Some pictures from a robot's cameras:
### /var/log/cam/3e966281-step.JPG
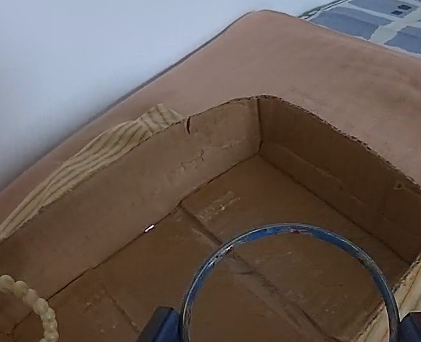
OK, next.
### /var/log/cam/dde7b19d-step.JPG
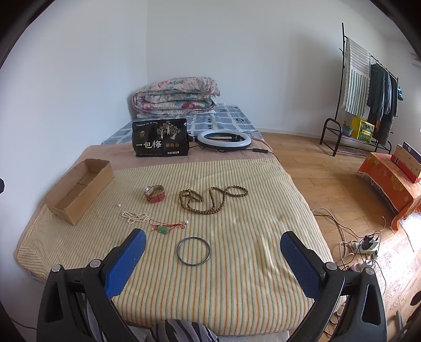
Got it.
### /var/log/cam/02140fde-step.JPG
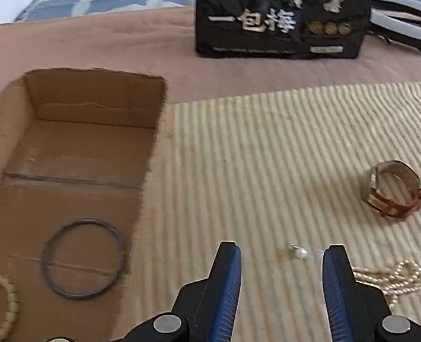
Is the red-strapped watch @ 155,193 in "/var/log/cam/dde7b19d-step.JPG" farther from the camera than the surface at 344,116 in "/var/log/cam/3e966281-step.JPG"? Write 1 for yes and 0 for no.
1
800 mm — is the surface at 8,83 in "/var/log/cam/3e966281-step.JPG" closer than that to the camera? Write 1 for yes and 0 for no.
1
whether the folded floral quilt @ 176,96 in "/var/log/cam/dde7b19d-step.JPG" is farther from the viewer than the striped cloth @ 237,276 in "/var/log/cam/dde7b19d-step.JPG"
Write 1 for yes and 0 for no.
1
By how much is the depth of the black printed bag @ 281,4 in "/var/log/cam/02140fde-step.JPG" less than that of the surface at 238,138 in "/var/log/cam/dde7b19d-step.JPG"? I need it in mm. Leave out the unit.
324
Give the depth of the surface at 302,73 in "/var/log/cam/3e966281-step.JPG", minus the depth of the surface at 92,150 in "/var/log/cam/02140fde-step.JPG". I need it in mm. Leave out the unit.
90
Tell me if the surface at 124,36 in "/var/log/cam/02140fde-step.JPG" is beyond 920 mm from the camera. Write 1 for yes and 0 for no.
0
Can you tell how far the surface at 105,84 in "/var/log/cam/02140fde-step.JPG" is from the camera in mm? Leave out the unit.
337
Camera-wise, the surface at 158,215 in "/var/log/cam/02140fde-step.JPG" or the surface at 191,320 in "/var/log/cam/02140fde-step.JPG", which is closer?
surface at 191,320 in "/var/log/cam/02140fde-step.JPG"
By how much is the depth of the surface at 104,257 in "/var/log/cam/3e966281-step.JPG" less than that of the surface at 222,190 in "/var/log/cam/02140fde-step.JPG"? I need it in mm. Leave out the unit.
54
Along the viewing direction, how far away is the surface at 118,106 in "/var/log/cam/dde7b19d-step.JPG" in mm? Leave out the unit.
1016
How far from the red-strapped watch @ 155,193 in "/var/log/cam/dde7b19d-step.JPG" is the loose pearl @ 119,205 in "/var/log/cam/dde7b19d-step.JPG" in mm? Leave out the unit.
116
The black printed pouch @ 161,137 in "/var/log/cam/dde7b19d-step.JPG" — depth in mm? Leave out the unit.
614
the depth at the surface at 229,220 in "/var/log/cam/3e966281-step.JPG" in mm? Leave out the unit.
272
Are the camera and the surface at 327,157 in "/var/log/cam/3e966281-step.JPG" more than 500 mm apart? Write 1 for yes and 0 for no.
0
